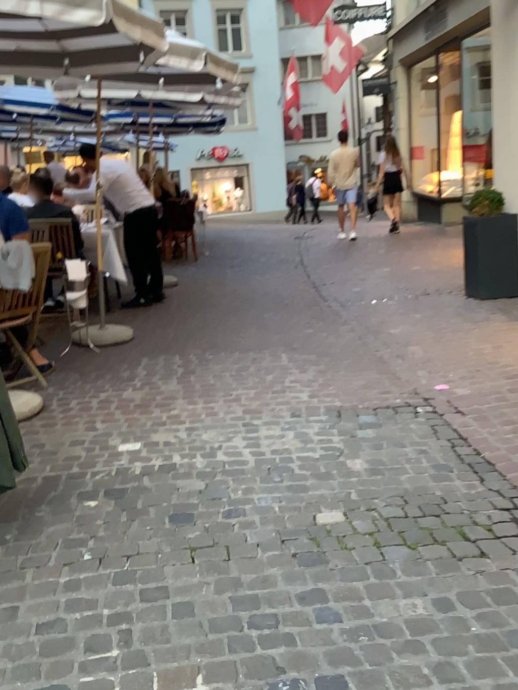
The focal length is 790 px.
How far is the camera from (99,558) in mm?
2642

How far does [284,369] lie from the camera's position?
4847mm

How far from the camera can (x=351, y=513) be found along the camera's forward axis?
2.93 metres

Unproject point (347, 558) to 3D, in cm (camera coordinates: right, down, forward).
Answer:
(29, 69, 261)

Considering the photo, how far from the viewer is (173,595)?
240 centimetres

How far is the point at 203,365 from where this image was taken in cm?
500

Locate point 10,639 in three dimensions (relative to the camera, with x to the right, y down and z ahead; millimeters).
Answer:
(-684, 810, 2222)

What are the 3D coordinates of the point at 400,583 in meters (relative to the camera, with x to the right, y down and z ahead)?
(0.43, 0.73, 2.44)

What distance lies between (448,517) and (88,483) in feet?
4.72

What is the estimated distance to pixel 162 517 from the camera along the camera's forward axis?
2.94 meters

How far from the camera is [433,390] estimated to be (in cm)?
431

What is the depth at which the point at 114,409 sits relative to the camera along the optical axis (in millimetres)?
4248

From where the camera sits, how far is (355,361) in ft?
16.1
